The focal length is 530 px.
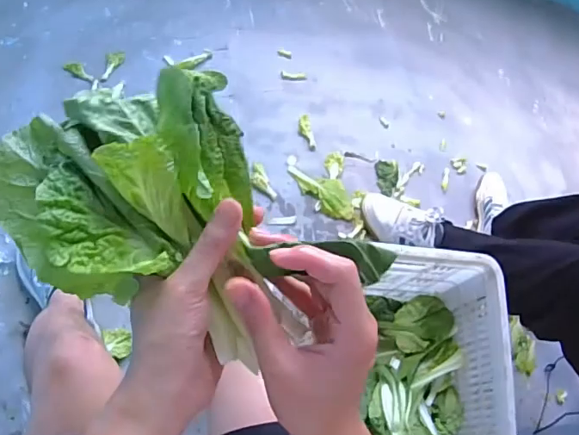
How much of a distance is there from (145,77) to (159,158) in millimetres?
997

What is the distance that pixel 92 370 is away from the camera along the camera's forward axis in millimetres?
456

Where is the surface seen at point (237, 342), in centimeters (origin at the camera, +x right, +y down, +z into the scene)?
(-3.4, 8.4, 34.8)

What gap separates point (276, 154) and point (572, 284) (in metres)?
0.720

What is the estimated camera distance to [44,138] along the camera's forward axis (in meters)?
0.337

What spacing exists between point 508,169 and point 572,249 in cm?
62.4

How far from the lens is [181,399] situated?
1.041ft

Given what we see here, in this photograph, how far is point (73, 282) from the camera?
33.3 cm

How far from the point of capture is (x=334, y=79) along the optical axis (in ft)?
4.638

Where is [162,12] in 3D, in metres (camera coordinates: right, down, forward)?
(-0.325, -0.558, 1.321)

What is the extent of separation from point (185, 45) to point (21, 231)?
3.511 feet

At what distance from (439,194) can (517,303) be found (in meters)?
0.438

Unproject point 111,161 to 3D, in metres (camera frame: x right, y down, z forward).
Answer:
(-0.109, -0.037, 0.315)

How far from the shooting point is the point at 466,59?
1644 mm

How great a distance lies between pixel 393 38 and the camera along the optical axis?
1556 millimetres

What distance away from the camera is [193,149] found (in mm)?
321

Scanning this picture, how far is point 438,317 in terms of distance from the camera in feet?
3.510

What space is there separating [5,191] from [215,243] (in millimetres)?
156
